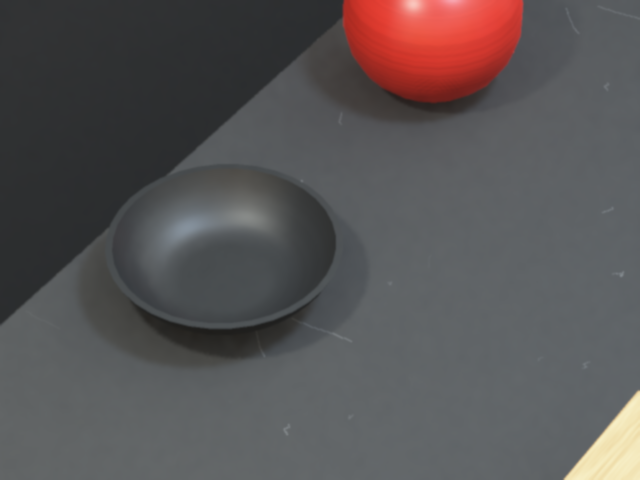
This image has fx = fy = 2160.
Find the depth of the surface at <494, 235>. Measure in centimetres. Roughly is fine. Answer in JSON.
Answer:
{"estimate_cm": 96}
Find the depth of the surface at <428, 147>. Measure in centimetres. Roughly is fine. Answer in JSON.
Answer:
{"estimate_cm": 100}
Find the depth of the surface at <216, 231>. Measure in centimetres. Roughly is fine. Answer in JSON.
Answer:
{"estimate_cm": 96}
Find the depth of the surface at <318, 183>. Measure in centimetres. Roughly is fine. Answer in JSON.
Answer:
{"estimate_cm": 99}
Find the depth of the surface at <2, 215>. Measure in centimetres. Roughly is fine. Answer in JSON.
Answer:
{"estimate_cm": 116}
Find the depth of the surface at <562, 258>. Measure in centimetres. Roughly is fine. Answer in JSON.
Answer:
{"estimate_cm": 95}
